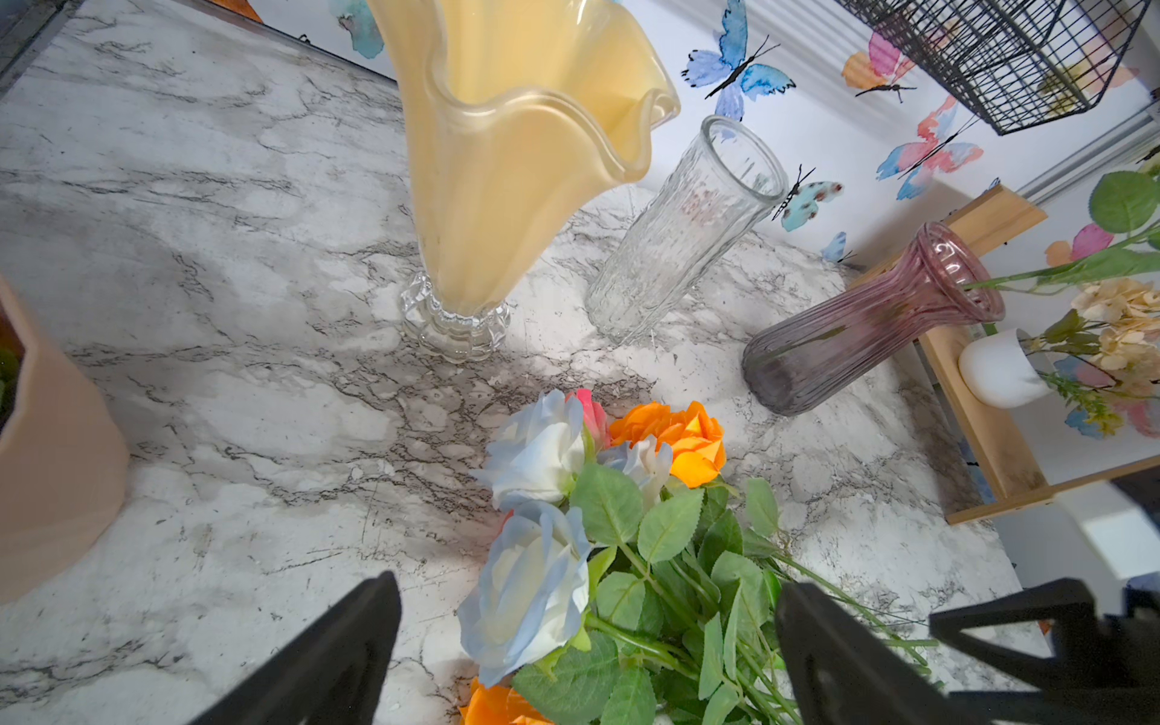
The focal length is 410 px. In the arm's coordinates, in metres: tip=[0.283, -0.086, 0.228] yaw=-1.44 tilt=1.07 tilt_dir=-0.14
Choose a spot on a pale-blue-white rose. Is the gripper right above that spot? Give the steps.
Pale-blue-white rose: pixel (533, 589)
Going straight down, the gripper lands at: (474, 613)
Offset right in the image ≈ 0.019 m
Offset up in the image ≈ 0.009 m
Image right, in the arm's axes = (cos(yaw), sin(yaw)) = (cos(-1.44), sin(-1.44)) = (0.130, -0.991)
Image up, in the arm's axes = (-sin(yaw), cos(yaw)) = (0.991, 0.130)
Move = offset right × image right + offset up × image up = 0.019 × (0.130, -0.991) + 0.009 × (0.991, 0.130) = (0.011, -0.018) m
New position = tip + move = (0.283, -0.086) + (0.011, -0.018) = (0.294, -0.104) m
Length of the move = √(0.011² + (-0.018)²) = 0.021 m
Lined up (within 0.02 m)? 0.021 ≥ 0.02, so no
